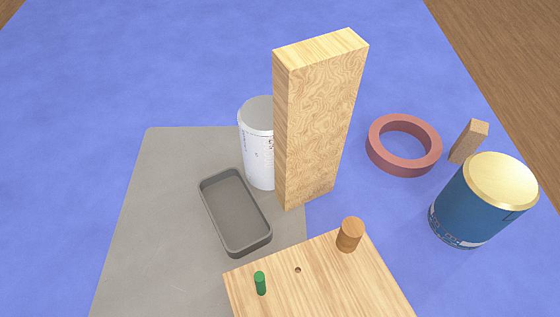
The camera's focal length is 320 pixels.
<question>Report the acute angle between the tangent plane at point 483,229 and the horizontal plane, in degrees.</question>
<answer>About 90 degrees</answer>
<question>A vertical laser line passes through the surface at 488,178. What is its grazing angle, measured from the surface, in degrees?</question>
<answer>About 90 degrees</answer>
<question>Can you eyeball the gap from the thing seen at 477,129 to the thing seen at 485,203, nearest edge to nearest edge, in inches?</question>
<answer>About 2.5 in</answer>
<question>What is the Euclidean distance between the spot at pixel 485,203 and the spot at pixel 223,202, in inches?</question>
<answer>About 11.9 in</answer>
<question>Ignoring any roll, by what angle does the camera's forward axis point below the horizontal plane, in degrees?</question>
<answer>About 53 degrees</answer>
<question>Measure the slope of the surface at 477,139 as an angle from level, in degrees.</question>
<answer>About 90 degrees</answer>
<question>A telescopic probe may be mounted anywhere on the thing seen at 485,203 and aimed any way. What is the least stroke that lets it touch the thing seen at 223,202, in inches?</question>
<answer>About 7.9 in</answer>
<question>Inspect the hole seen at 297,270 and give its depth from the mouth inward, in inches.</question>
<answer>About 0.4 in</answer>
